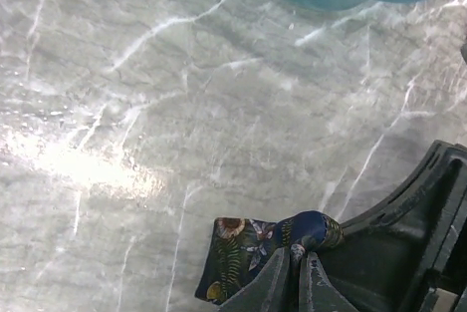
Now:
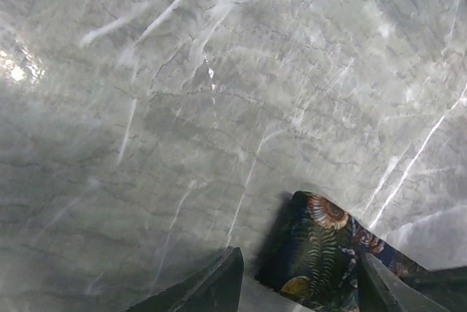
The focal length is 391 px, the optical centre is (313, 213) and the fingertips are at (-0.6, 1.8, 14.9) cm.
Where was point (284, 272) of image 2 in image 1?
[206, 284]
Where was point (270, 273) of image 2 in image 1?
[200, 289]
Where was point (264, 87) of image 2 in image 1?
[178, 158]
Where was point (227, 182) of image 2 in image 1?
[162, 233]
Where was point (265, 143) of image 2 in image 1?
[189, 198]
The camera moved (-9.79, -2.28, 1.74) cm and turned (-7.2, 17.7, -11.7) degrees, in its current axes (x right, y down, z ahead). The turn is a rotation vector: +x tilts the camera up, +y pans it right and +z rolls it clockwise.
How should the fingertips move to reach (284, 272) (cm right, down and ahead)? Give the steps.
Same point in image 1: (206, 284)
Lens distortion: small
With the camera's turn undone = (206, 284) rotated by (7.2, -17.7, 11.7) degrees = (53, 201)
Shift in x = 53 − 284 = -231 px
Pixels from centre = 53 − 313 = -260 px
Depth = (focal length × move right − pixels from centre × move ahead) / shift = (391 × (-9.79) − (-260) × 1.74) / (-231) = (-3827.89 − (-452.4)) / (-231) = -3375.49 / (-231) = 14.6 cm
Right of the camera = (x − centre x) × depth / focal length = (284 − 313) × 14.6 / 391 = -1.1 cm
Down from the camera = (y − centre y) × depth / focal length = (272 − 213) × 14.6 / 391 = 2.2 cm
From the fingertips = (right, down, depth) − fingertips = (-1.1, 2.2, 14.6) − (-0.6, 1.8, 14.9) = (-0.5, 0.4, -0.3) cm
Between the fingers? yes
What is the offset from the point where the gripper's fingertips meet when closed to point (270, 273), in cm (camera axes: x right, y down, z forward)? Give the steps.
Same point in image 1: (200, 289)
Lens distortion: small
With the camera's turn undone = (200, 289) rotated by (7.2, -17.7, 11.7) degrees = (44, 205)
Shift in x = 44 − 270 = -226 px
Pixels from centre = 44 − 313 = -269 px
Depth = (focal length × move right − pixels from centre × move ahead) / shift = (391 × (-9.79) − (-269) × 1.74) / (-226) = (-3827.89 − (-468.06)) / (-226) = -3359.83 / (-226) = 14.9 cm
Right of the camera = (x − centre x) × depth / focal length = (270 − 313) × 14.9 / 391 = -1.6 cm
Down from the camera = (y − centre y) × depth / focal length = (273 − 213) × 14.9 / 391 = 2.3 cm
From the fingertips = (right, down, depth) − fingertips = (-1.6, 2.3, 14.9) − (-0.6, 1.8, 14.9) = (-1.0, 0.5, 0.0) cm
Between the fingers? yes
